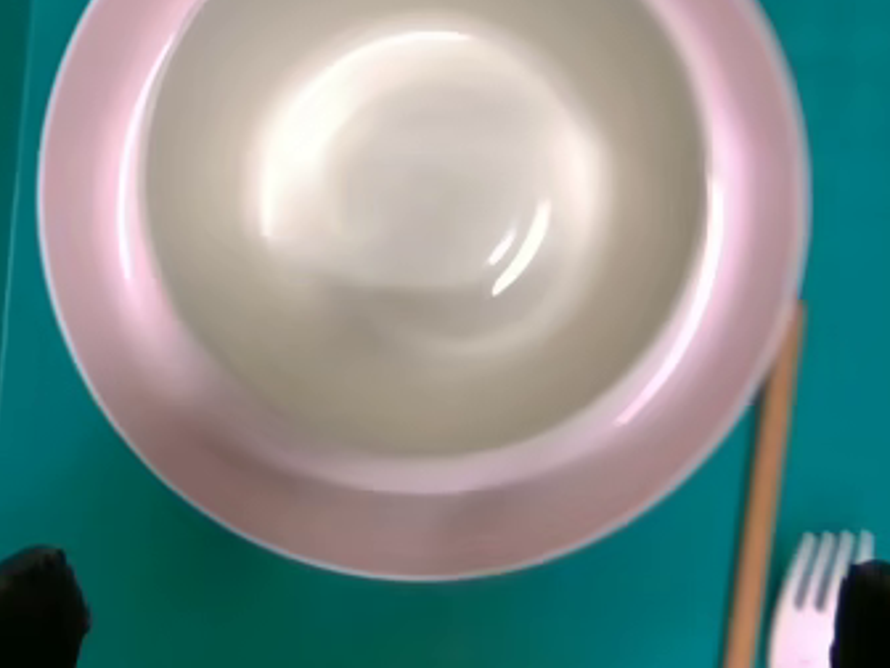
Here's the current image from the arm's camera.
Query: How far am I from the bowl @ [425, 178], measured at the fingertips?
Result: 14.3 cm
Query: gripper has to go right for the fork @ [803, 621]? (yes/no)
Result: yes
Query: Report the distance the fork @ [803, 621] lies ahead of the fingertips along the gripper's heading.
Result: 9.2 cm
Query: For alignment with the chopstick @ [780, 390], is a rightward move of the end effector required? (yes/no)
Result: yes
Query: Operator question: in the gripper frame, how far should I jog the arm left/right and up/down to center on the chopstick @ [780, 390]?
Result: right: 8.4 cm / down: 5.0 cm
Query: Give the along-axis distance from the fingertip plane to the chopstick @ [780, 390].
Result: 12.1 cm
